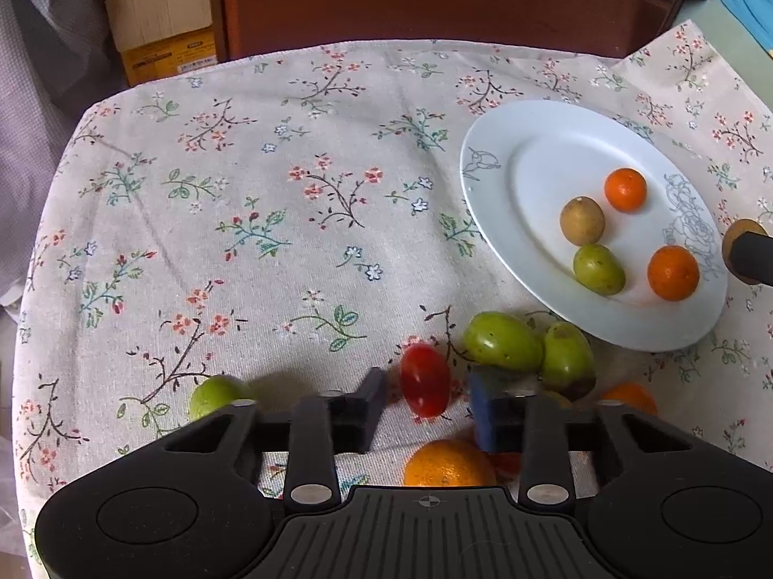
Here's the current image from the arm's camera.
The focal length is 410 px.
* **the red cherry tomato est. width:** 21 mm
* **viewer distance to the cardboard box:** 287 mm
* **length (the red cherry tomato):** 31 mm
* **point-to-point distance the red cherry tomato at pixel (x=424, y=386)–the cardboard box at pixel (x=159, y=25):** 439 mm
